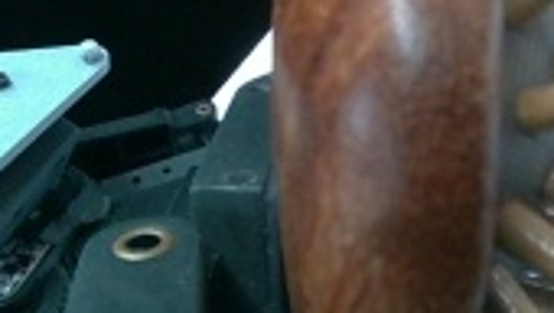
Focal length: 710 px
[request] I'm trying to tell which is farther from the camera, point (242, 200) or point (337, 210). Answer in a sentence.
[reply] Point (242, 200) is deeper.
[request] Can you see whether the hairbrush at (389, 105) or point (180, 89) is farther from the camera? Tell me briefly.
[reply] Point (180, 89).
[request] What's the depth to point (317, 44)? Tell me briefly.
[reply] Approximately 6.0 cm.
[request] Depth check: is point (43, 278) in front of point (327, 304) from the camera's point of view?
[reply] no
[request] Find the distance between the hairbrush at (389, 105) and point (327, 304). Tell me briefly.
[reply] approx 1.8 cm
